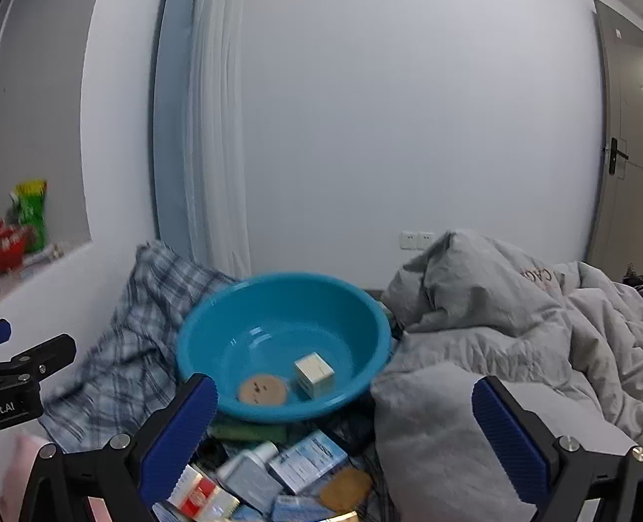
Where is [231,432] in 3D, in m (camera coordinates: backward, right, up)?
(-0.370, -0.132, -0.239)

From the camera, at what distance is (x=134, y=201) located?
0.815m

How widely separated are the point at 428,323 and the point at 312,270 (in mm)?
1214

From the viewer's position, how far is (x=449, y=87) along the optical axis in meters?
1.197

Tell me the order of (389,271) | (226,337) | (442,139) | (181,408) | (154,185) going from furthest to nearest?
(389,271)
(442,139)
(154,185)
(226,337)
(181,408)

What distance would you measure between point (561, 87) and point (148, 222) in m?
2.052

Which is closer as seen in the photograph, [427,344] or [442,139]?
[427,344]

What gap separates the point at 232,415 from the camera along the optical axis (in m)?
0.325

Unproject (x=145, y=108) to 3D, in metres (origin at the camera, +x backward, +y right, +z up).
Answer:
(-0.790, -0.582, 0.511)

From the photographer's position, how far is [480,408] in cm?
9.1

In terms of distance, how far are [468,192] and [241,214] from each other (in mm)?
1081

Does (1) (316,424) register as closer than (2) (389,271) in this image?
Yes

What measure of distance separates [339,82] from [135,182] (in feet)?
3.206

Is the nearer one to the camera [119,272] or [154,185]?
[119,272]

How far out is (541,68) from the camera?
41.67 inches

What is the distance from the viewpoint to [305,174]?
56.18 inches

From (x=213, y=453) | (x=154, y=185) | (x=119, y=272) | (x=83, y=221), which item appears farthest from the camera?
(x=154, y=185)

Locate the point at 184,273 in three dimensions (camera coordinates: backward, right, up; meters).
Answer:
(-0.677, -0.328, -0.025)

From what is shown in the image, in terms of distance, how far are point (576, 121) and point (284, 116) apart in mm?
1603

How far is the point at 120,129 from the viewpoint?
0.691 meters

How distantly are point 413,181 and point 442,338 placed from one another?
1.170 meters

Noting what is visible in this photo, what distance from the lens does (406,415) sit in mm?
268

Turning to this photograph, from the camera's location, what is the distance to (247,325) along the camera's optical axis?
58.1 centimetres
